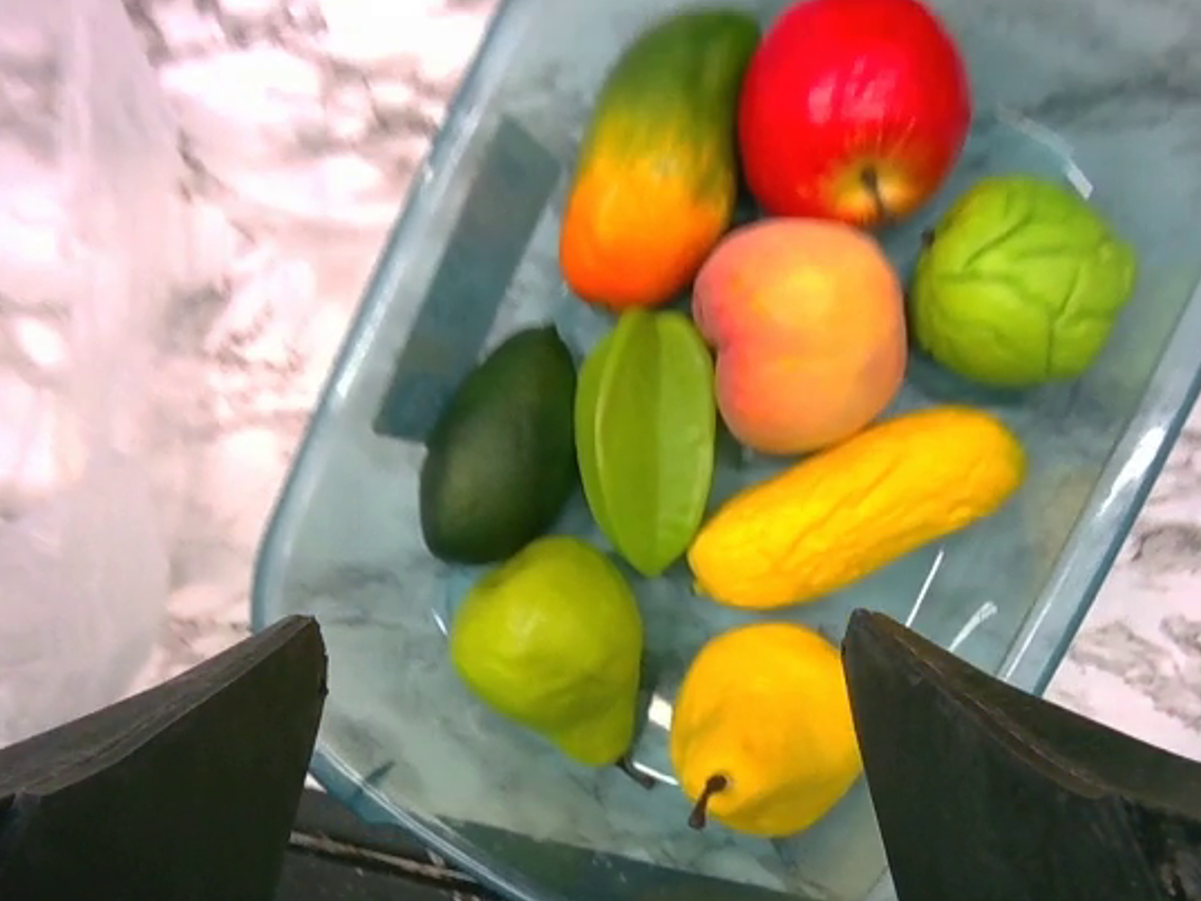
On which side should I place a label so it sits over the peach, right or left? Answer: right
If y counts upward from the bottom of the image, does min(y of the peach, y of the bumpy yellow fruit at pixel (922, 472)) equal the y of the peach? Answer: no
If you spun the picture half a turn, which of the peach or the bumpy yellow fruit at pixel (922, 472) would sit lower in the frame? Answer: the peach
